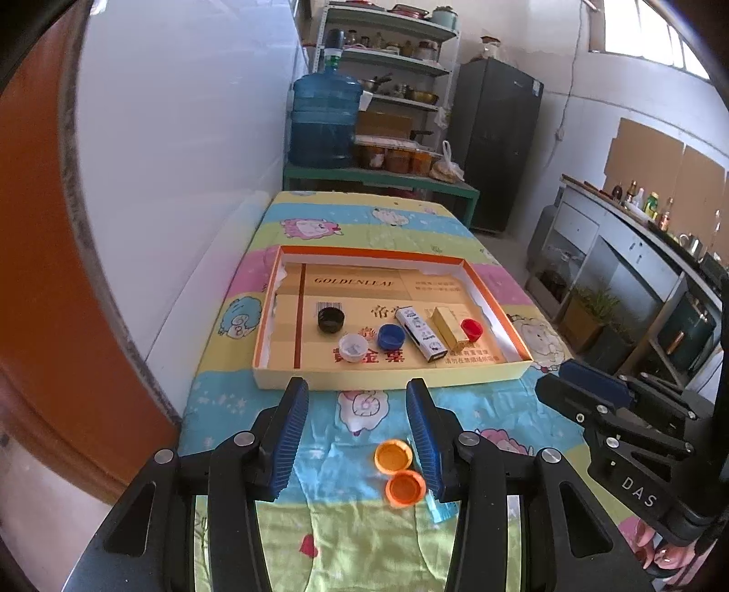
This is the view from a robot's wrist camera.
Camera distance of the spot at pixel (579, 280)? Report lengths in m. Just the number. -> 1.128
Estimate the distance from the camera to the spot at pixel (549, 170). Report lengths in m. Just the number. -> 1.692
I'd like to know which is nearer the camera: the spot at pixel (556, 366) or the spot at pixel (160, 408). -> spot at pixel (160, 408)
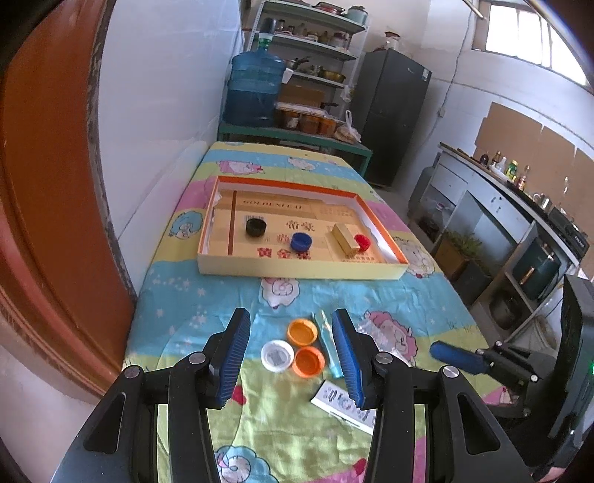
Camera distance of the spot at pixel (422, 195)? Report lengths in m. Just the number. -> 1.498
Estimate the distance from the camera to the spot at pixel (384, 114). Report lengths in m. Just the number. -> 1.758
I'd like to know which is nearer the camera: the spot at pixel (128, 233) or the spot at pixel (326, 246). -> spot at pixel (128, 233)
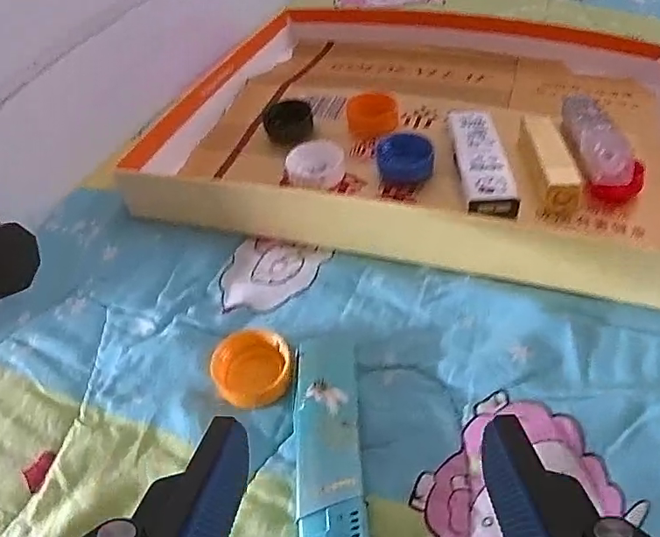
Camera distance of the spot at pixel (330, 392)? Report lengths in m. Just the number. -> 0.189
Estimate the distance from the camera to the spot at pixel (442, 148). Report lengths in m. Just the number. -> 0.288
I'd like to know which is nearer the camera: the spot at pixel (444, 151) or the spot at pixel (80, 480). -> spot at pixel (80, 480)
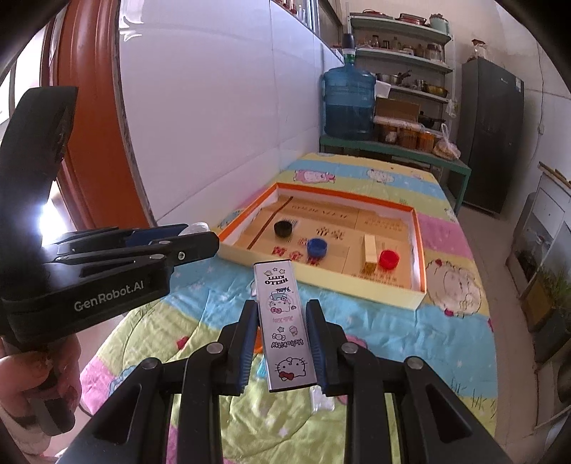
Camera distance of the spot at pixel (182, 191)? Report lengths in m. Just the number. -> 0.323
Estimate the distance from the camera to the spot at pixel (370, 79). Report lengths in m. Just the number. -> 0.752
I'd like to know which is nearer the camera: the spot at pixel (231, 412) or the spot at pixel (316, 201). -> spot at pixel (231, 412)
